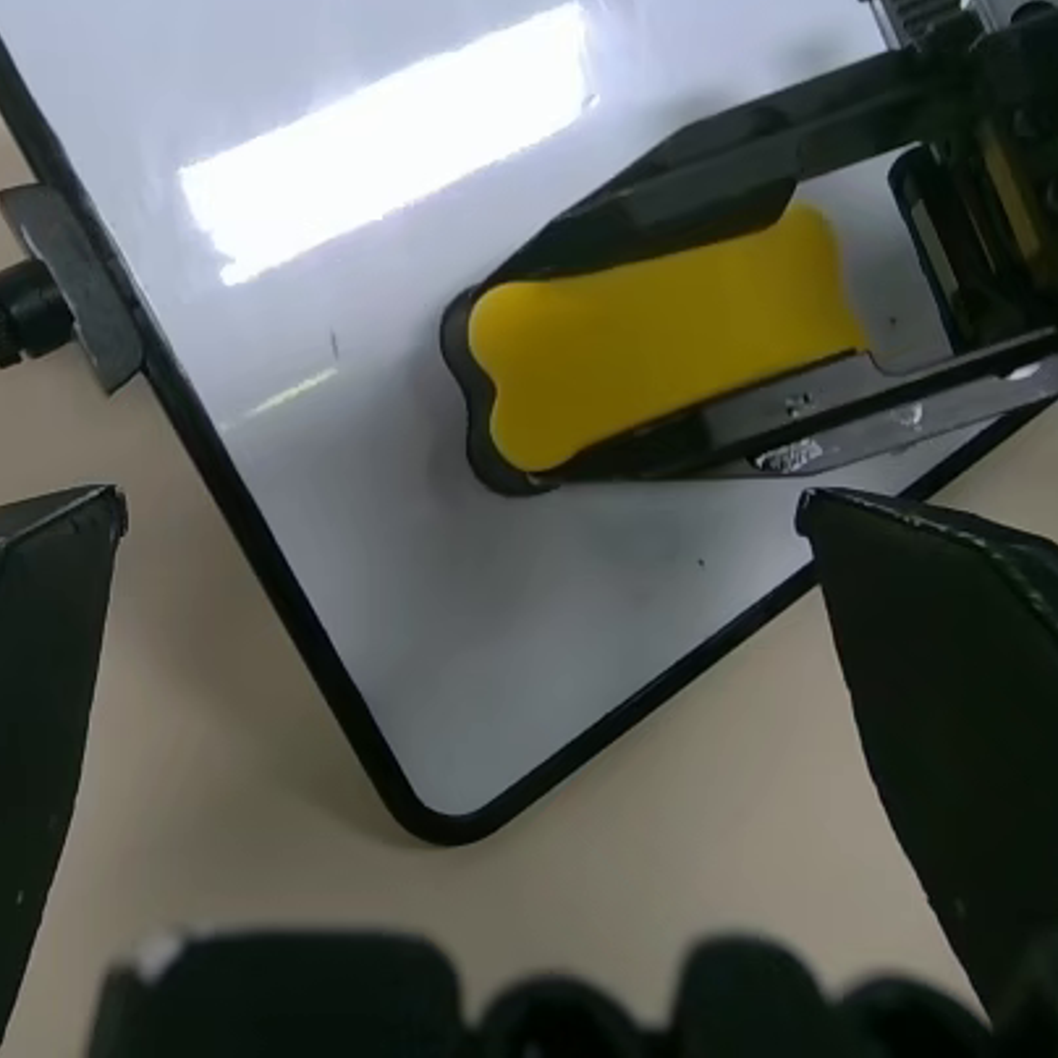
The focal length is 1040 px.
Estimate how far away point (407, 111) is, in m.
0.159
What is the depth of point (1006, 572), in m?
0.074
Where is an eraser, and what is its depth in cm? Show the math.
Location: (669, 339)
Edges: (468, 399), (846, 301)
Size in the image = √((846 - 468)² + (399 - 301)²) = 390 px
Real size ≈ 5.8 cm
Depth = focal length × real size / size in the image = 1040 × 5.8 / 390 = 15.5 cm
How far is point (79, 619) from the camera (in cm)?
9.2
